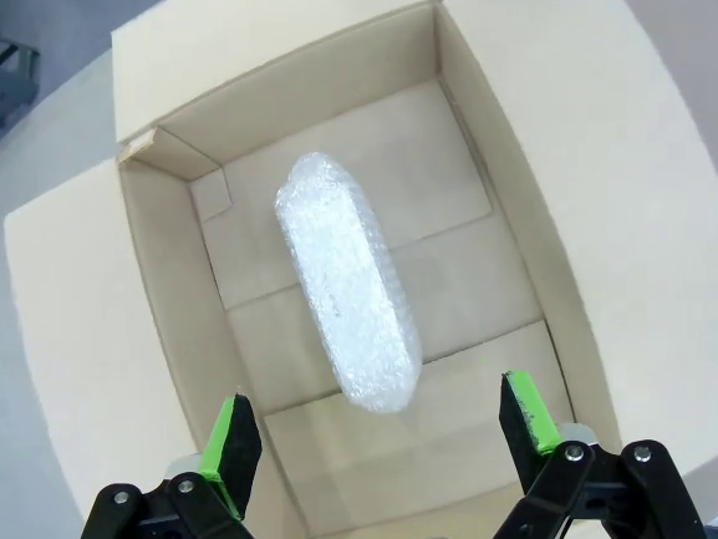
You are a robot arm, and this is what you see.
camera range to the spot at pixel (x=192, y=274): 34.5 centimeters
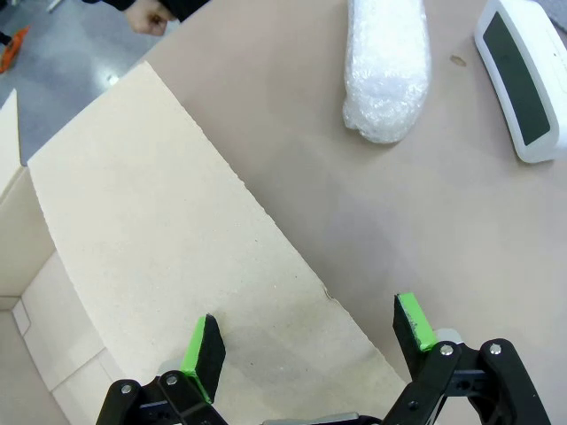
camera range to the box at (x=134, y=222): 15.4 centimeters
